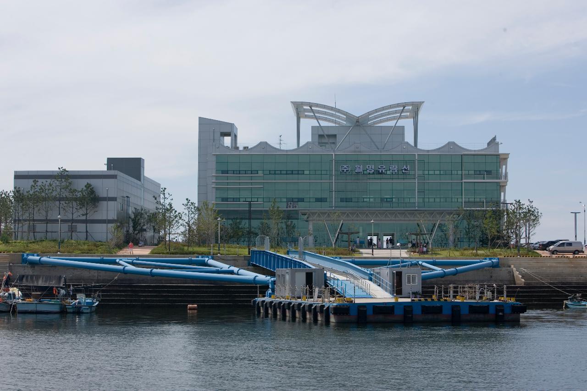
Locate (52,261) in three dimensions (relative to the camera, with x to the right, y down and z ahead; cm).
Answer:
(-2454, 674, 7619)

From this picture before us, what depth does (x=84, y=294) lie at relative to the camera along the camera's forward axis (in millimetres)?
67750

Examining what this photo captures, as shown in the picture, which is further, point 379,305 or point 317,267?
point 317,267

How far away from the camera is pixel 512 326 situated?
54500 mm

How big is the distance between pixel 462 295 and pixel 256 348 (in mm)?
24802

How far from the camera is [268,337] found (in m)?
49.2

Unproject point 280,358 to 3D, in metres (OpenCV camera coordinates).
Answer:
(-0.69, 8.96, 40.97)

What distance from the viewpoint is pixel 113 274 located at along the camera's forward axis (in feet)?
253

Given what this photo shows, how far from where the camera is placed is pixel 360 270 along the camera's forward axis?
6881 cm

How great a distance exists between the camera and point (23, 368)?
1501 inches

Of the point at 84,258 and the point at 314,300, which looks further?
the point at 84,258

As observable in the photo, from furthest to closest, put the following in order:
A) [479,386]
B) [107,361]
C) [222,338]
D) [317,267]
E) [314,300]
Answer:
1. [317,267]
2. [314,300]
3. [222,338]
4. [107,361]
5. [479,386]

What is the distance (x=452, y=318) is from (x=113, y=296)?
3571cm

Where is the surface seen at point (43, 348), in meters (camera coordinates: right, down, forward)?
(-14.88, 9.11, 44.41)

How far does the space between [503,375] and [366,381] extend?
277 inches

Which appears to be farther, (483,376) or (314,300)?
(314,300)

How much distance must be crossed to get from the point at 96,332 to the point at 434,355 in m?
24.3

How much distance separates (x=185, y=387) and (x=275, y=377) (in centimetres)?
453

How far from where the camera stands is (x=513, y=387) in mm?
34094

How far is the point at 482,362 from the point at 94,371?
20.2 metres

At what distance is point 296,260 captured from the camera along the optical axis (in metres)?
69.9

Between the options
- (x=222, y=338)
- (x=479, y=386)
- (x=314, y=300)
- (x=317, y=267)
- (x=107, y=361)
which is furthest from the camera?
(x=317, y=267)

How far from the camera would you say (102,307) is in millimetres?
72188
